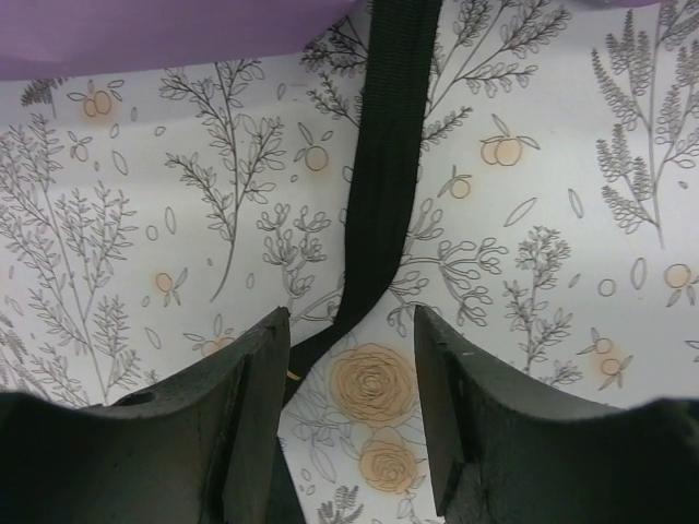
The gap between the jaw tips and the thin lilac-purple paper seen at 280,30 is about 10 centimeters.
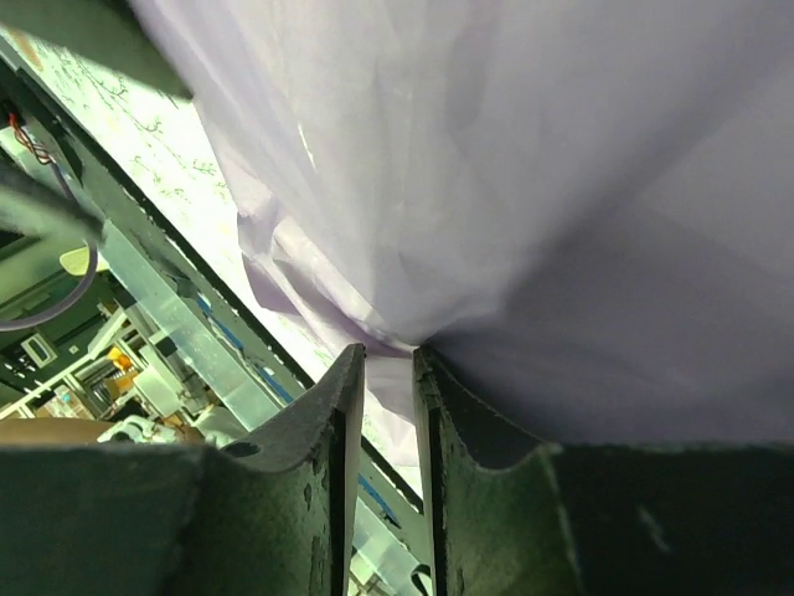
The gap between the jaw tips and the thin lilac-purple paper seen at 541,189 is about 8 centimeters.
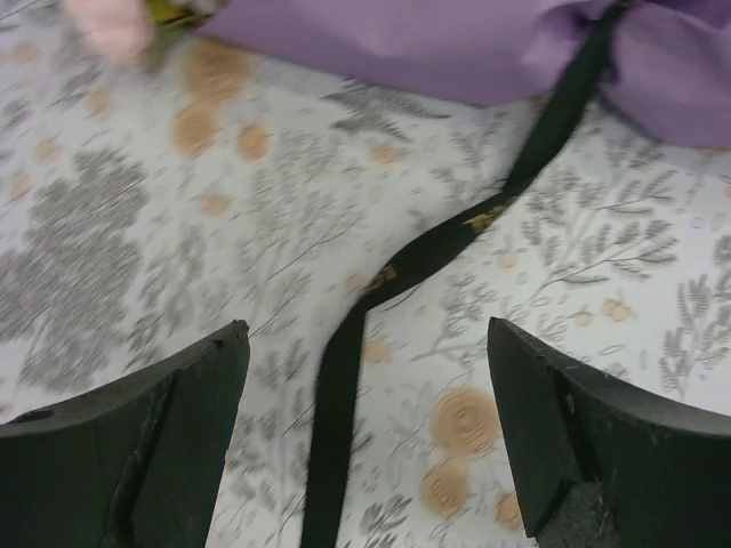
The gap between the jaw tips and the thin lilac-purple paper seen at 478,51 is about 15 centimeters.
